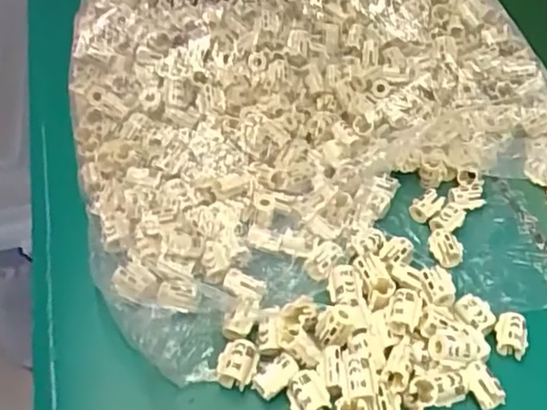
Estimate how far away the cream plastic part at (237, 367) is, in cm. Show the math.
Endpoints: (239, 338), (239, 390)
Physical size: about 2.7 cm
Apparent size = 390 - 338 = 52 px
Focal length: about 630 px
Depth = focal length * physical size / apparent size = 630 * 2.7 / 52 = 32.7 cm
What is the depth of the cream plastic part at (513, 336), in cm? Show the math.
Endpoints: (516, 312), (516, 360)
Physical size: about 2.7 cm
Apparent size = 360 - 312 = 48 px
Depth = focal length * physical size / apparent size = 630 * 2.7 / 48 = 35.4 cm
